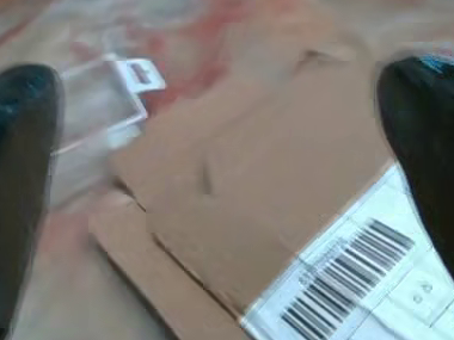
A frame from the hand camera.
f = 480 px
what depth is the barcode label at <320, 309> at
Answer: approx. 15.3 cm
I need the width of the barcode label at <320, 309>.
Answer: approx. 1.5 cm
